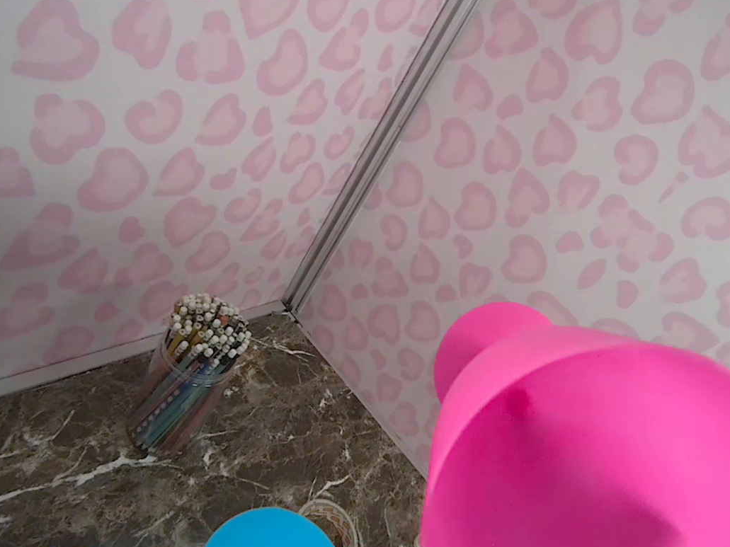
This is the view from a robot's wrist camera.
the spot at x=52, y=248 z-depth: 0.516 meters
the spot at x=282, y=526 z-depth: 0.245 meters
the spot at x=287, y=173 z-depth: 0.710 meters
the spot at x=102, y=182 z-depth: 0.511 meters
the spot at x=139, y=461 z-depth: 0.563 meters
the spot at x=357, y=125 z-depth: 0.756 meters
